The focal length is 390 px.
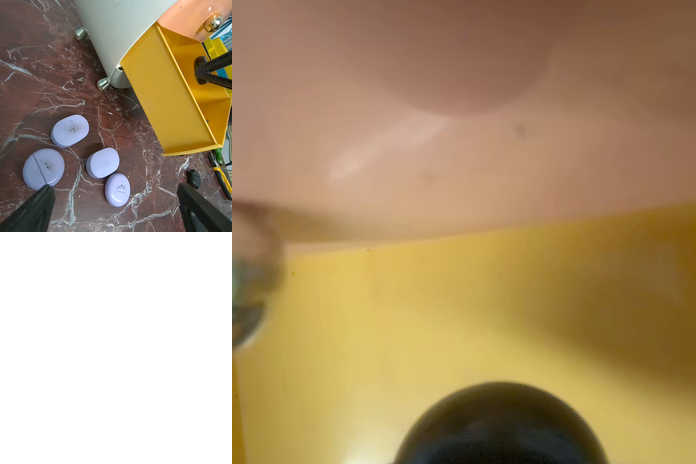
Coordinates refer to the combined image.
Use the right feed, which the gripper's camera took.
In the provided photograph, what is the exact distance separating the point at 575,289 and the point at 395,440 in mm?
92

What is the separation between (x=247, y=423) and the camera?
6.87 inches

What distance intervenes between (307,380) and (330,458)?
32 millimetres

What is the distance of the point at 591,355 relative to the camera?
14.5 centimetres

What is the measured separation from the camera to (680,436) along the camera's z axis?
0.438 ft

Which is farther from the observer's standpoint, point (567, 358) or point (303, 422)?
point (303, 422)

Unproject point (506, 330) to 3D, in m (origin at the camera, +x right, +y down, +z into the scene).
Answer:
(0.017, 0.037, 0.154)

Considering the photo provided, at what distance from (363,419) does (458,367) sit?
4.5 centimetres

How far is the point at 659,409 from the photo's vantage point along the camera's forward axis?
5.37 inches

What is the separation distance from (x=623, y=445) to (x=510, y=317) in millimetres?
61

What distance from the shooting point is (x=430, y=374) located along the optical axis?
158 mm

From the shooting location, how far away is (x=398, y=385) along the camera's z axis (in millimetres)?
161

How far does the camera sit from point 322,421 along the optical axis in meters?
0.167

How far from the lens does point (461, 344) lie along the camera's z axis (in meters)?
0.157

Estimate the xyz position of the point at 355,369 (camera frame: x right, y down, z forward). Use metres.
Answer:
(-0.045, 0.054, 0.166)

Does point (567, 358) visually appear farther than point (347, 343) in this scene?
No
